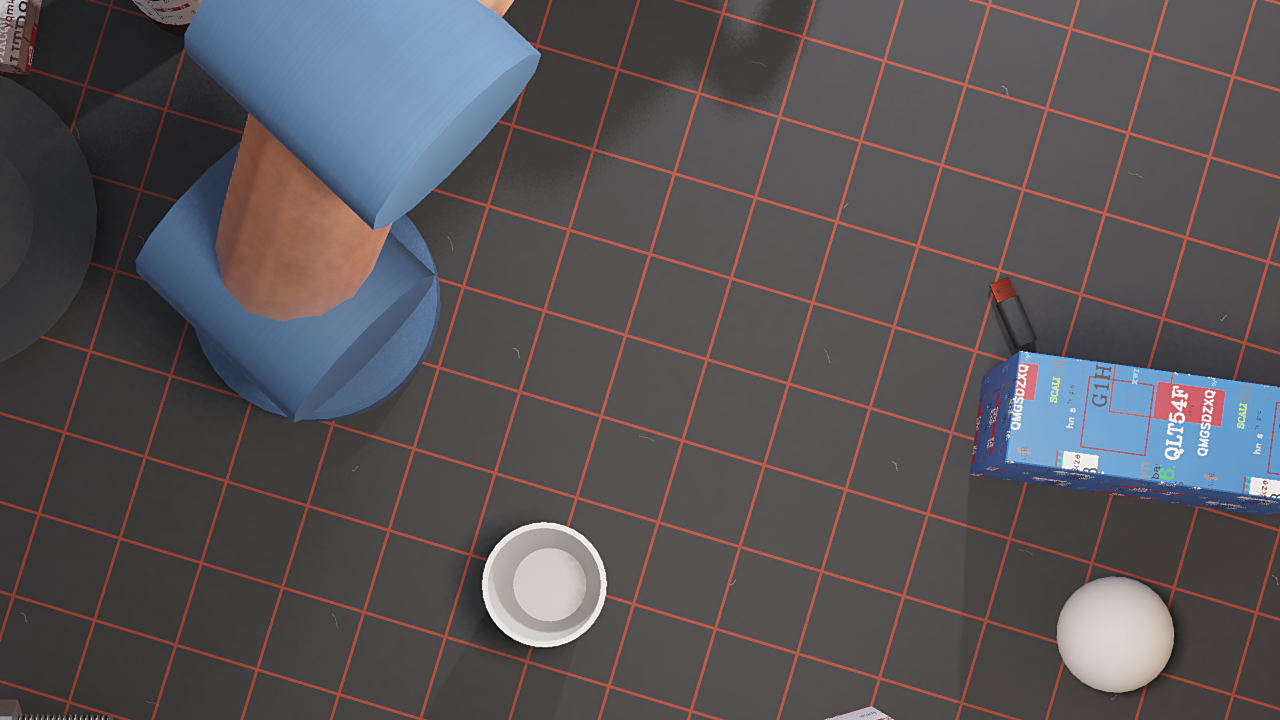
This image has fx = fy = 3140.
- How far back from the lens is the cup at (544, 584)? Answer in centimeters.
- 184 centimeters.
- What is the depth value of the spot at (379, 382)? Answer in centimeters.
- Its depth is about 182 centimeters.
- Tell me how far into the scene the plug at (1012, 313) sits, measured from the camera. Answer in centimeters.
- About 184 centimeters from the camera.
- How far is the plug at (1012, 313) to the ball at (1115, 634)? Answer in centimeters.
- My estimate is 20 centimeters.
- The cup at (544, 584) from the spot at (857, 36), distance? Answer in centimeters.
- 37 centimeters or so.
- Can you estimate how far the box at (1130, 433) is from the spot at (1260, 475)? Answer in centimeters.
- Roughly 7 centimeters in a straight line.
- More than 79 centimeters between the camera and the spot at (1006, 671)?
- Yes.
